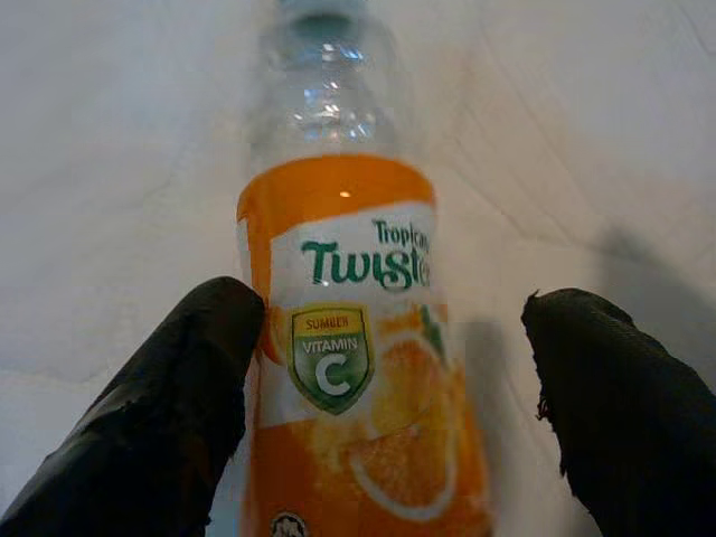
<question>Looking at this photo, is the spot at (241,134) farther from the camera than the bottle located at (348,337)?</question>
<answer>Yes</answer>
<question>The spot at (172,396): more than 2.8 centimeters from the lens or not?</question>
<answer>Yes</answer>
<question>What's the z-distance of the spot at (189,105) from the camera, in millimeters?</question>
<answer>About 167 millimeters</answer>
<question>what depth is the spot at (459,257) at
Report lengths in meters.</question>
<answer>About 0.175 meters</answer>
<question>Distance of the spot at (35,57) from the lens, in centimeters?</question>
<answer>About 16.1 centimeters</answer>
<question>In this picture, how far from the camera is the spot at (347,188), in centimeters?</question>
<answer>About 11.6 centimeters</answer>
